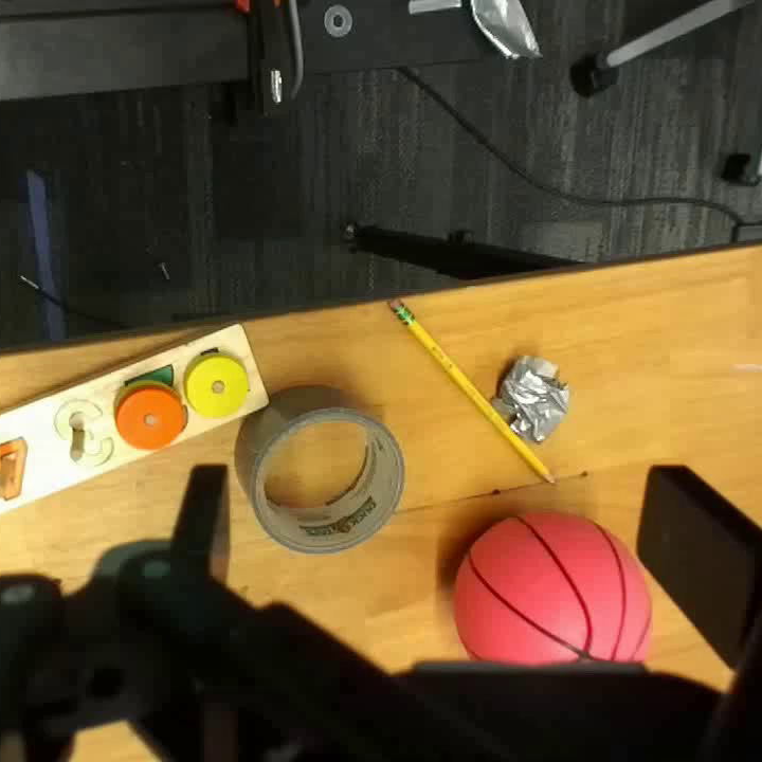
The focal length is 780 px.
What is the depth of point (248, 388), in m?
0.435
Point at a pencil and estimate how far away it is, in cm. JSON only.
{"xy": [395, 305], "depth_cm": 46.4}
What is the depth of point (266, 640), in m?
0.092
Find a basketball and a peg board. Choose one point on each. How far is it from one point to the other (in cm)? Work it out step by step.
Basketball: pixel (549, 585), depth: about 44.3 cm
Peg board: pixel (18, 427), depth: about 42.4 cm
Offset across the image: about 31.0 cm
Depth offset = 44.3 - 42.4 = 1.9 cm
Total distance = sqrt(offset across the image^2 + depth offset^2) = sqrt(31.0^2 + 1.9^2) = 31.1 cm
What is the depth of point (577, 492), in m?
0.535
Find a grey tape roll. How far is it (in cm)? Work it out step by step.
Location: (328, 527)
Opposite edges: (264, 408), (373, 534)
Size in the image = sqrt((373 - 264)^2 + (534 - 408)^2) = 167 px
Real size: about 9.9 cm
Depth = focal length * real size / size in the image = 780 * 9.9 / 167 = 46.2 cm
